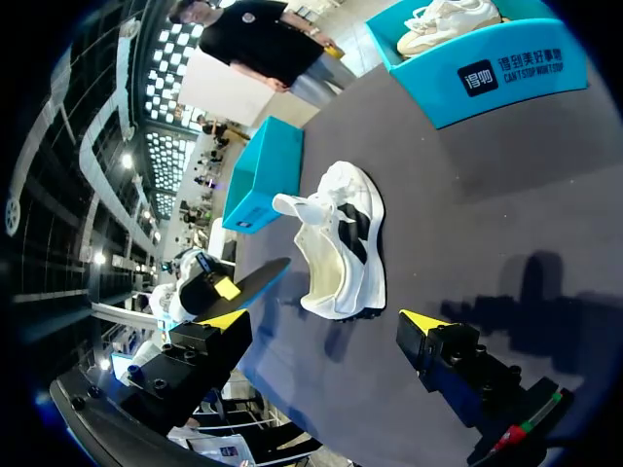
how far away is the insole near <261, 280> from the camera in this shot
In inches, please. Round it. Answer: ~11 inches.
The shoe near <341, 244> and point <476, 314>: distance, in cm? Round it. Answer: ~21 centimetres.
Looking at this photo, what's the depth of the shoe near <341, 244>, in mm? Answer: ~280 millimetres.
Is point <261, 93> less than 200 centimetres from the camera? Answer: No.
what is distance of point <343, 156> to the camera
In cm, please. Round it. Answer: ~45 centimetres.
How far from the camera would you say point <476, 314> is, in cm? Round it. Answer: ~19 centimetres.
